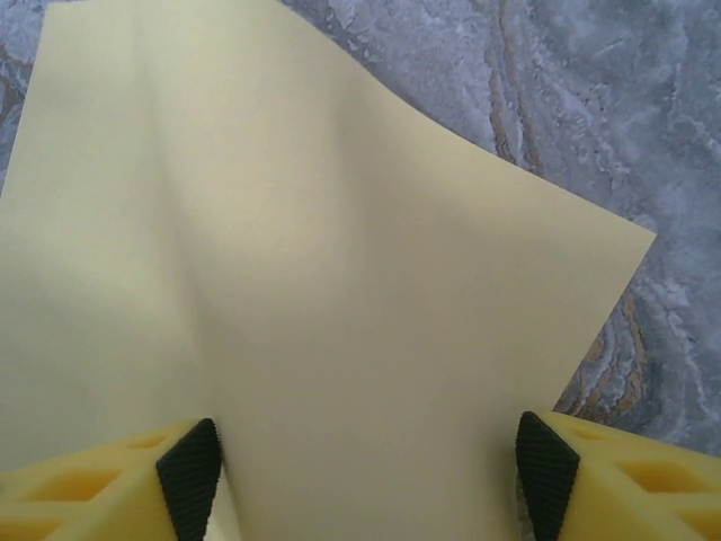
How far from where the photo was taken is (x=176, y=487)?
0.076 meters

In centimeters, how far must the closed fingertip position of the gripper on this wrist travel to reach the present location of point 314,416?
1.6

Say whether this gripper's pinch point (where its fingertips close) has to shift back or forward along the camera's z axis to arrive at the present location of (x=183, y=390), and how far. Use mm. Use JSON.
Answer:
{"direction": "forward", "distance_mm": 19}

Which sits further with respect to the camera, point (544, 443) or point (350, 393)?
point (350, 393)

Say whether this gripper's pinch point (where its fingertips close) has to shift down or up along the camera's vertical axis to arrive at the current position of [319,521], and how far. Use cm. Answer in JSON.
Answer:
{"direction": "down", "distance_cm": 2.3}

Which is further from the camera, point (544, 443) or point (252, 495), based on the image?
point (252, 495)

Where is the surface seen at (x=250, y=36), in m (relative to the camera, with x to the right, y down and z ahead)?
(-0.030, -0.062, 0.116)

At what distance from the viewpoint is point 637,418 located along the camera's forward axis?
0.091 m

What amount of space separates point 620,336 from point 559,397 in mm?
18

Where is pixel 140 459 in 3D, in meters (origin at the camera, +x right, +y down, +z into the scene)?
(-0.036, 0.031, 0.072)

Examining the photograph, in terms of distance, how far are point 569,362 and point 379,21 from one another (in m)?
0.093

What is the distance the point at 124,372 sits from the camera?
116mm

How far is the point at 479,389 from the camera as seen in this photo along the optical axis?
0.097 meters

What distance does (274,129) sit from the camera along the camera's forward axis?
11.1cm

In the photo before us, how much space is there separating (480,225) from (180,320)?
0.078m

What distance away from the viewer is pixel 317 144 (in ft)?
0.356

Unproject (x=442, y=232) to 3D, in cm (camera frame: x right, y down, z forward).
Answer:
(1.8, -0.9, 10.1)

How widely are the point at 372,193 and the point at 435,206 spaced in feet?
0.050

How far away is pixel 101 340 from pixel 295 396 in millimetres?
57

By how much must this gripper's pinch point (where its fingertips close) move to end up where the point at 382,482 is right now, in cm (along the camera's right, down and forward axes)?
(0.4, 1.3, 0.6)

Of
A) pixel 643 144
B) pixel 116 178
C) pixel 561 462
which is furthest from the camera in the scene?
pixel 116 178

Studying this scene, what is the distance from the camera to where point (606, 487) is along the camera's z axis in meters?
0.062

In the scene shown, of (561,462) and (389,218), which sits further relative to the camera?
(389,218)

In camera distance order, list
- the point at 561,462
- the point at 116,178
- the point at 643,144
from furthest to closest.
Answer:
the point at 116,178 > the point at 643,144 > the point at 561,462

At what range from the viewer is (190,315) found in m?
0.112

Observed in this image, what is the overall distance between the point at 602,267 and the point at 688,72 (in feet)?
0.152

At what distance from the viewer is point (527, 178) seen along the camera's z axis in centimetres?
10.0
